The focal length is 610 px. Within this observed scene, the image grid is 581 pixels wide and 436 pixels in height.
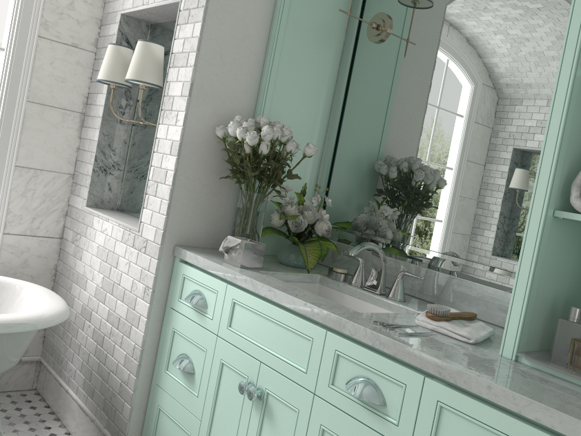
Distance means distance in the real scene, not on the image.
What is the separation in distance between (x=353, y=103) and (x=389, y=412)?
1707mm

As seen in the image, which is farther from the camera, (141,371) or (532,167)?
(141,371)

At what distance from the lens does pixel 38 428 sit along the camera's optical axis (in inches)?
129

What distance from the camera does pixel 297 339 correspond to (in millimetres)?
2084

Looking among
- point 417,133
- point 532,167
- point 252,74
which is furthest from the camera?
point 252,74

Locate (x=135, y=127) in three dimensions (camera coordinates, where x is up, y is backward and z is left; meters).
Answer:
(0.51, -3.50, 0.88)

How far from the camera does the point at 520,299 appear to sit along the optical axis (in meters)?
1.77

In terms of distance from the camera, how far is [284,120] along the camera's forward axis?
117 inches

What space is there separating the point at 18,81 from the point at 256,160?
1635mm

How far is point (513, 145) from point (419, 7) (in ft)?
2.81

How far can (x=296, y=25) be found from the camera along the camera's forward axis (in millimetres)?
2912

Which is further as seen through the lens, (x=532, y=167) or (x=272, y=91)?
(x=272, y=91)

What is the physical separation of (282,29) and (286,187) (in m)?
0.75

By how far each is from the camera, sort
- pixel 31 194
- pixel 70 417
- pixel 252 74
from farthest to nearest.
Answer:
pixel 31 194 > pixel 70 417 > pixel 252 74

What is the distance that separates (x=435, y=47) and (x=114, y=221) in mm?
1772

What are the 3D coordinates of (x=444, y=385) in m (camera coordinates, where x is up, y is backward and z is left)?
(-0.44, -1.61, -0.40)

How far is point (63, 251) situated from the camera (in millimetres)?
3641

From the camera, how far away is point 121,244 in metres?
3.04

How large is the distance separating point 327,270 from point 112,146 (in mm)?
1471

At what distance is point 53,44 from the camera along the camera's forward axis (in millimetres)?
3459

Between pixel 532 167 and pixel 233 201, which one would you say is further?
pixel 233 201

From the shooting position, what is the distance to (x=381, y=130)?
2860 mm

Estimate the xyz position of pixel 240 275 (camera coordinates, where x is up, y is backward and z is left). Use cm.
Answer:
(-22, -236, 19)
